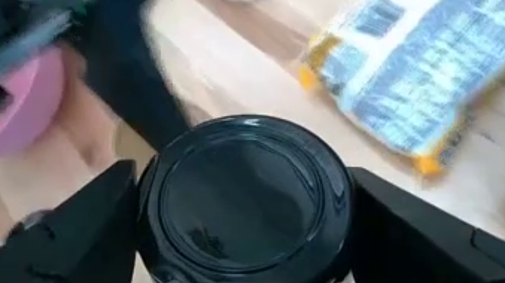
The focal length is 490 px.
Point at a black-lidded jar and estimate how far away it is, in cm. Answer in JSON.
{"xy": [245, 183], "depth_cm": 9.5}
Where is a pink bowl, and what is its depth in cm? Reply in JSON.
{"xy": [3, 136], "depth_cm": 39.8}
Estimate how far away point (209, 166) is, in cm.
9.9
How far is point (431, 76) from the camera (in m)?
0.286
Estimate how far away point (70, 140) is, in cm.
44.8
